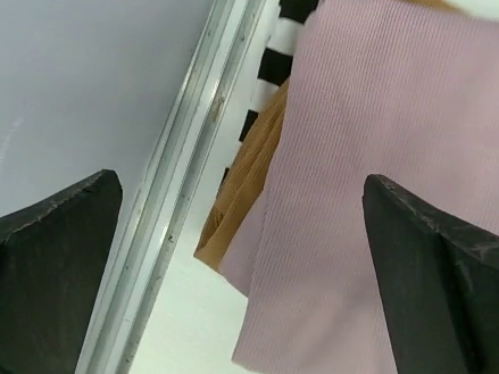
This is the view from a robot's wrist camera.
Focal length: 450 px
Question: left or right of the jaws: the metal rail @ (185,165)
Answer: Left.

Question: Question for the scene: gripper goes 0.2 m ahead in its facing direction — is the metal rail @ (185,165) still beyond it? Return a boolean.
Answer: False

